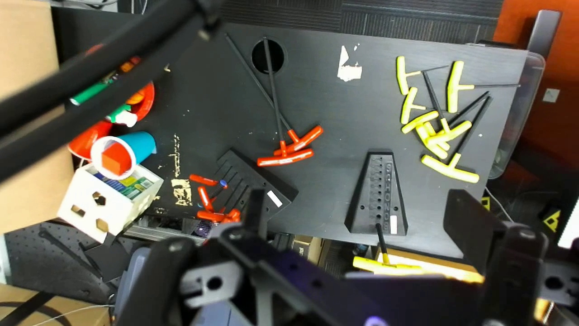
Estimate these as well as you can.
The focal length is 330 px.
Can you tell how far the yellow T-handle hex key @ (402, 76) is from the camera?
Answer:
0.703 meters
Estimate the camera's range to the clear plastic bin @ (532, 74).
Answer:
1.161 meters
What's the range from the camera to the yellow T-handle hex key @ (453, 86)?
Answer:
0.697 meters
